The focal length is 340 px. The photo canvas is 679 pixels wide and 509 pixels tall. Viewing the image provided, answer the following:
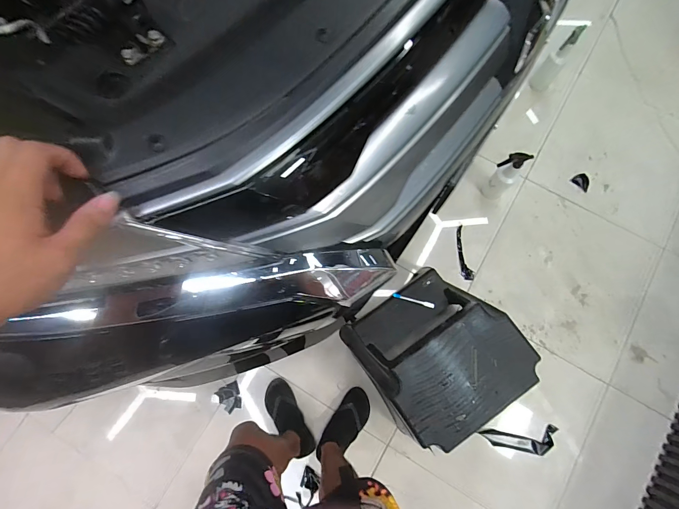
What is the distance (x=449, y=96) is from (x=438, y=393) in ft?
2.400

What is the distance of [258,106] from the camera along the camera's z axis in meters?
0.336

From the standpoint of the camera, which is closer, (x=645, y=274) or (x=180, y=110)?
(x=180, y=110)

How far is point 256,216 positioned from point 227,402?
0.989 meters

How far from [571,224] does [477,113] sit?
114.1 centimetres

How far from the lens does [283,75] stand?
34.6 centimetres

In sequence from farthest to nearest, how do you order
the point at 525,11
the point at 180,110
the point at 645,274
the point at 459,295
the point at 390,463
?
the point at 645,274
the point at 390,463
the point at 459,295
the point at 525,11
the point at 180,110

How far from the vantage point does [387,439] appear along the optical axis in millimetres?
1210

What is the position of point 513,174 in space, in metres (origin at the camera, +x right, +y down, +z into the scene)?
(0.647, -0.299, 1.254)

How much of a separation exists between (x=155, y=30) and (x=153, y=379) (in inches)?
24.20

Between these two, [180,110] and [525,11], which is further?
[525,11]

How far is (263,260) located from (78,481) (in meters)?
1.492

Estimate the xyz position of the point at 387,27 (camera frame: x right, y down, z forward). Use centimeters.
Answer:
(5.2, -24.8, 36.6)

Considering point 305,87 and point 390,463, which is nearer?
point 305,87

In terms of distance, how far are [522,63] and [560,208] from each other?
41.86 inches

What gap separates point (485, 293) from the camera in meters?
1.309

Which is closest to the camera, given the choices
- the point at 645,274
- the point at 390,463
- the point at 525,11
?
the point at 525,11

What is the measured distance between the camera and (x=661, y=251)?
4.509 feet

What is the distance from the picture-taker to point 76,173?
0.941 feet

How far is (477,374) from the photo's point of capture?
2.916 feet

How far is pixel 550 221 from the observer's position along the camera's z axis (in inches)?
53.84

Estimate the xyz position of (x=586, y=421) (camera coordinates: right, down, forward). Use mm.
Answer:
(908, 614, 1237)

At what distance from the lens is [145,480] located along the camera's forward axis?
1.235 m
